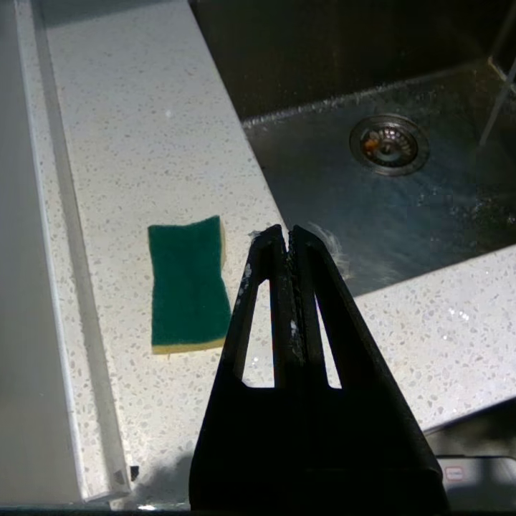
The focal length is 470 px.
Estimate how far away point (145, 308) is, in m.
0.339
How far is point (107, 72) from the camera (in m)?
0.451
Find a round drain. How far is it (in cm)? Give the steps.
Position in the image: (388, 142)
Endpoints: (350, 145), (427, 145)
Size in pixels = 427 - 350 = 77 px
Actual size ≈ 11.8 cm
Depth = focal length · actual size / size in pixels = 470 · 11.8 / 77 = 72.0 cm
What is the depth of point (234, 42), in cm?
59.8
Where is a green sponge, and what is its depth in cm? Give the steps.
Position in the image: (190, 307)
Endpoints: (154, 288), (222, 281)
Size in pixels = √((222 - 154)² + (288 - 281)²) = 68 px
Actual size ≈ 5.1 cm
Depth = focal length · actual size / size in pixels = 470 · 5.1 / 68 = 35.2 cm
